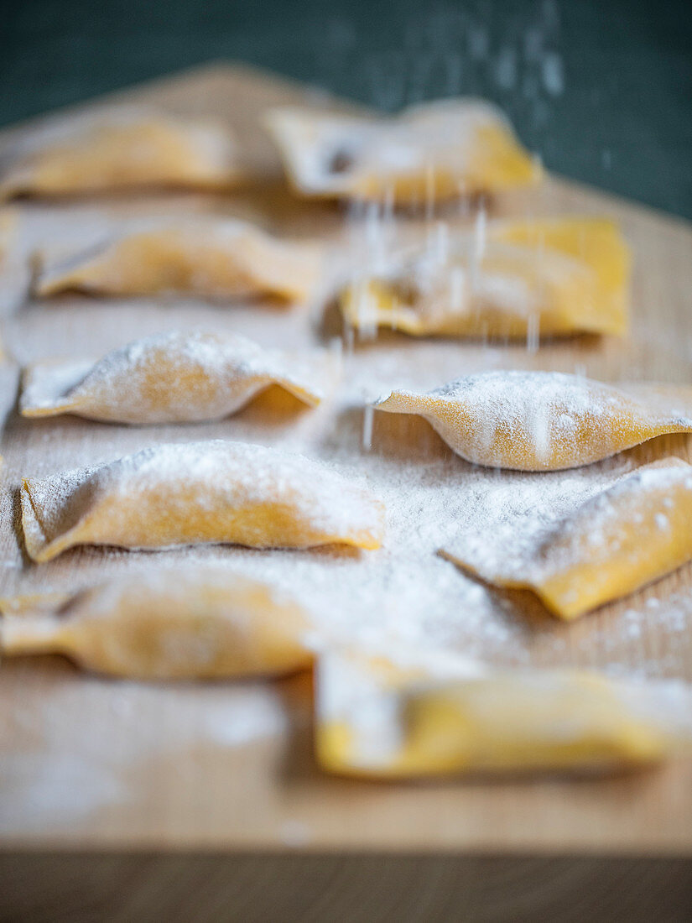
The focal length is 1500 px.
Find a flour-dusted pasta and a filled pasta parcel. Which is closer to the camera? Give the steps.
Flour-dusted pasta: pixel (481, 721), depth ≈ 23.7 cm
Filled pasta parcel: pixel (499, 284), depth ≈ 33.4 cm
Depths: 23.7 < 33.4
Closer: flour-dusted pasta
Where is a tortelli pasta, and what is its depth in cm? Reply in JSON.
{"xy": [199, 503], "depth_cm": 27.4}
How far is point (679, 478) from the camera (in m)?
0.271
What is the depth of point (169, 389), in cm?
30.5
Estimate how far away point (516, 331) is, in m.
0.333
